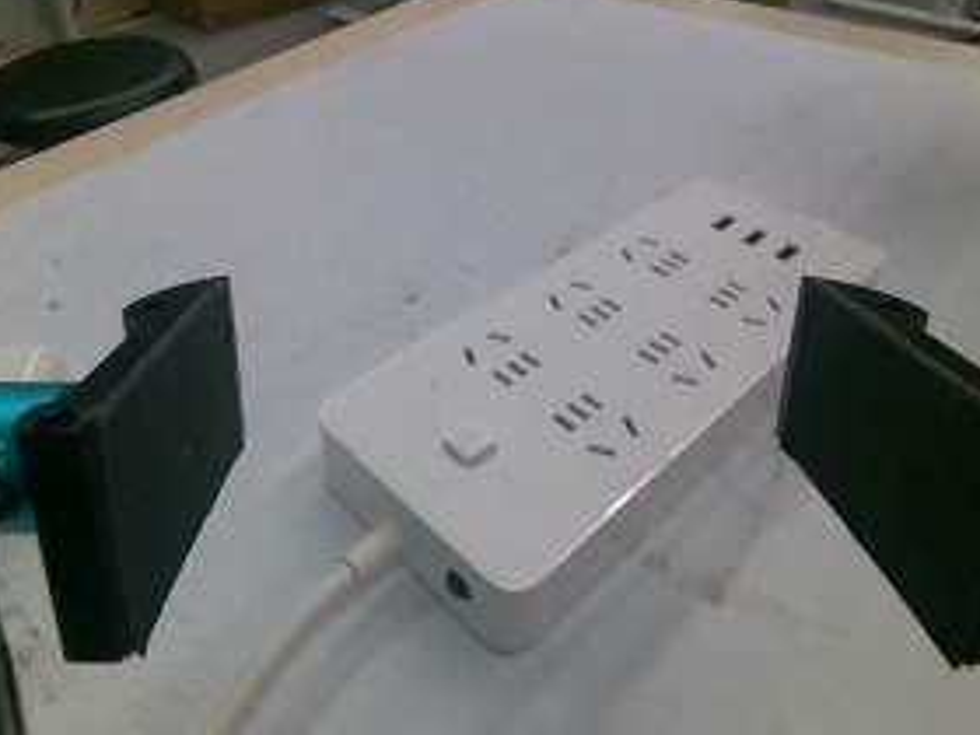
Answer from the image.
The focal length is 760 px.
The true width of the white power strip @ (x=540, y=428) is 87 millimetres.
